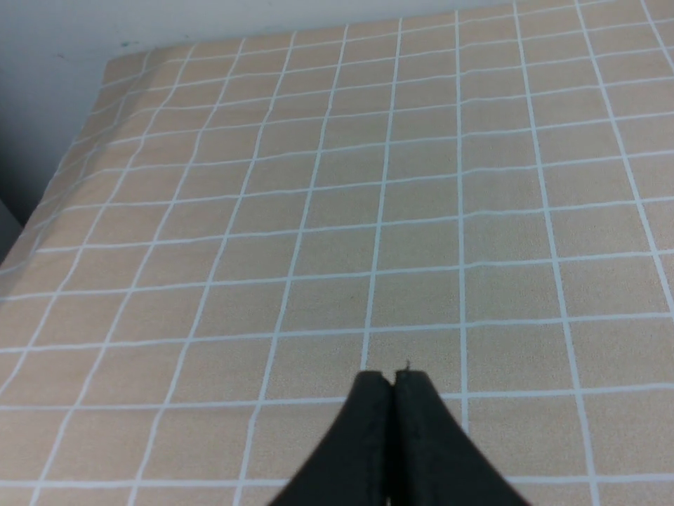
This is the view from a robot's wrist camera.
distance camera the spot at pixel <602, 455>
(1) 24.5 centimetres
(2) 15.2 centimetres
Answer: 1
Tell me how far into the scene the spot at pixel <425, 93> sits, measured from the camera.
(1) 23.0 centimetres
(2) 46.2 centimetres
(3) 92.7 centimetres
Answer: 2
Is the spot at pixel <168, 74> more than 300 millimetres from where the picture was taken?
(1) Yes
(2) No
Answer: 1
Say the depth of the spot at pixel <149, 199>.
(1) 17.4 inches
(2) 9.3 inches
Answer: 1
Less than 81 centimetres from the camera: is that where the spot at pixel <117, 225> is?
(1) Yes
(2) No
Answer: 1
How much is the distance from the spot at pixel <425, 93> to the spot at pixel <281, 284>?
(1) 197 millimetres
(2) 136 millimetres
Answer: 1
